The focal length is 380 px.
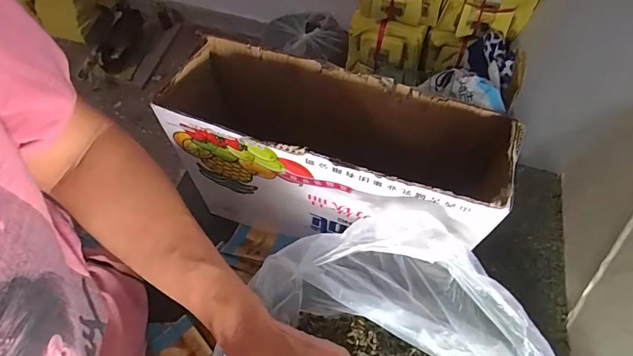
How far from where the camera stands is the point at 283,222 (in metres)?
0.524

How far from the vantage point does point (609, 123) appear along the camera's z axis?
22.62 inches

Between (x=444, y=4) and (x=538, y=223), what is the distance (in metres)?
0.767

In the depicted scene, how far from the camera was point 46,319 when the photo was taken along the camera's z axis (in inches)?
9.38

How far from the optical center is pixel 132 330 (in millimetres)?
418

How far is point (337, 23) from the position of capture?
6.044 feet

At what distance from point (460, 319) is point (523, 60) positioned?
34.03 inches

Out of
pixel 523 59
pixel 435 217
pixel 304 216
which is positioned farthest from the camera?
pixel 523 59

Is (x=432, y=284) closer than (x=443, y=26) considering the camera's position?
Yes

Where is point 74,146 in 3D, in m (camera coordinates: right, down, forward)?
(-0.196, -0.026, 0.307)

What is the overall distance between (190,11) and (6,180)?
218.1cm

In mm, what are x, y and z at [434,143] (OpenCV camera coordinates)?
(132, -39, 425)

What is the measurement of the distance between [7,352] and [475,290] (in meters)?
0.320

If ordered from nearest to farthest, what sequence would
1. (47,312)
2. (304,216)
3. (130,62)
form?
(47,312) → (304,216) → (130,62)

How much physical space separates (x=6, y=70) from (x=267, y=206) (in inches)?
12.49

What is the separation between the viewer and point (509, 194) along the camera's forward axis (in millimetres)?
318

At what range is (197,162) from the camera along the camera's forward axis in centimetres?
45.3

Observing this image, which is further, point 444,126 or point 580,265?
point 580,265

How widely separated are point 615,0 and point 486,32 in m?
0.383

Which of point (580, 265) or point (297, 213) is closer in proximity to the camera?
point (297, 213)

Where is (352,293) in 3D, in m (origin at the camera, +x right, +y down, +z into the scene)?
(0.035, 0.111, 0.368)

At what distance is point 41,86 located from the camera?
0.766 ft

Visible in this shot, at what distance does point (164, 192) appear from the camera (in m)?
0.336
